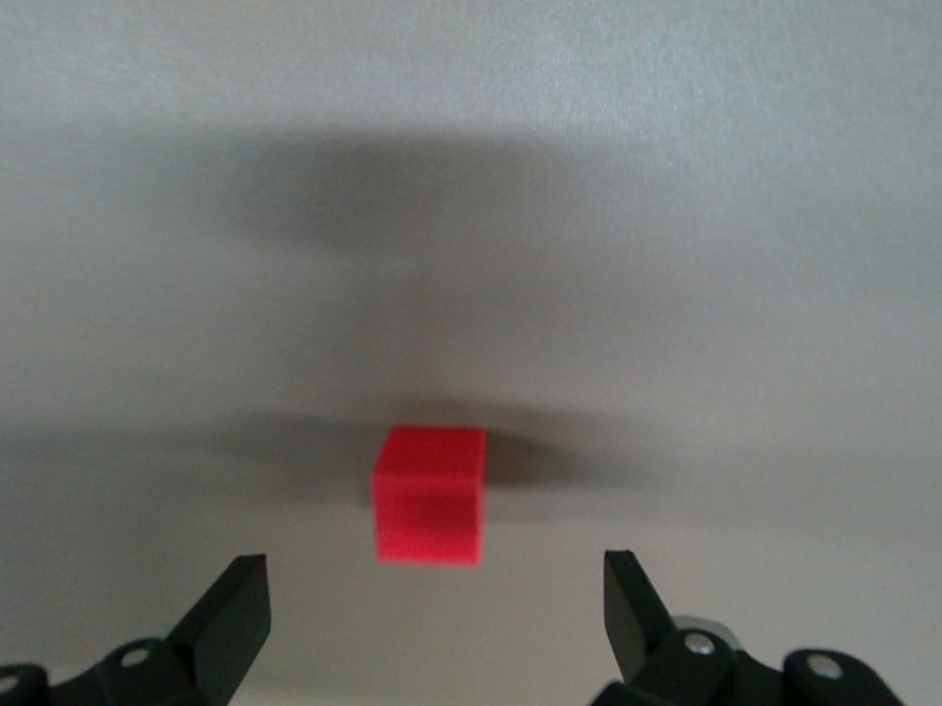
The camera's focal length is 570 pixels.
State the distance between the gripper fingertips and the red cube at (x=430, y=466). A rough figure will do.
Roughly 33 mm.
